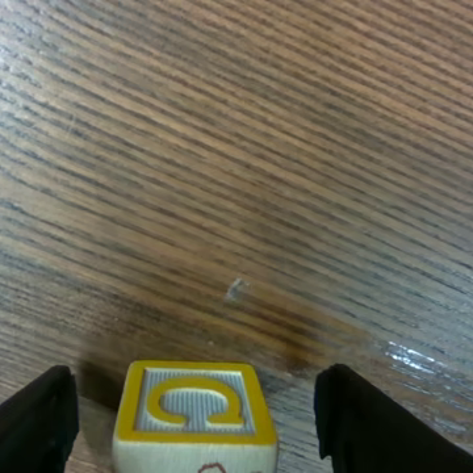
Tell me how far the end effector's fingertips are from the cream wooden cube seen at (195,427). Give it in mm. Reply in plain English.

The cream wooden cube seen at (195,427) is 16mm away.

